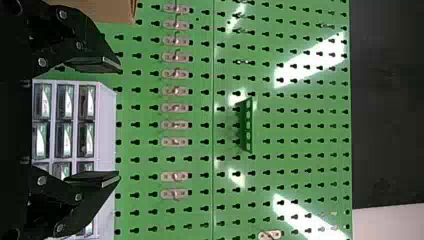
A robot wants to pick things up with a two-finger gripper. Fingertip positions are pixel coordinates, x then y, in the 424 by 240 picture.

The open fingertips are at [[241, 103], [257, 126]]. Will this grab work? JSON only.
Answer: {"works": true}

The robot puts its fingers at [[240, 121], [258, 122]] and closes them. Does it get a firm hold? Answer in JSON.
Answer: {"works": true}

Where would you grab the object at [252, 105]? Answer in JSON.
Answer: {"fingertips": [[241, 124], [257, 128]]}

